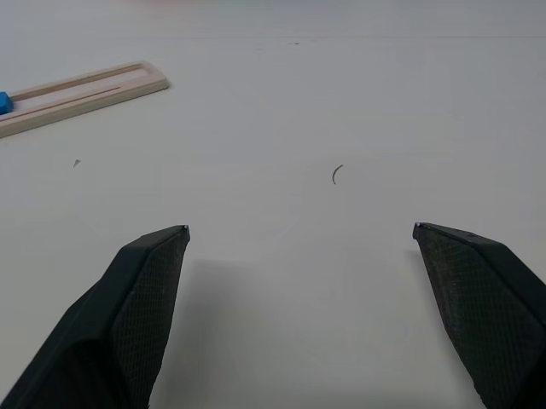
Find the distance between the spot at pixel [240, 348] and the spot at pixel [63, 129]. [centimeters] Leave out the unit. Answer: 17
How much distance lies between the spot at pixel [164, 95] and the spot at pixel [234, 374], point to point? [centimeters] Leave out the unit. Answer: 19
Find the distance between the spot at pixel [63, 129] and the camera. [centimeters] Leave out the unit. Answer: 20
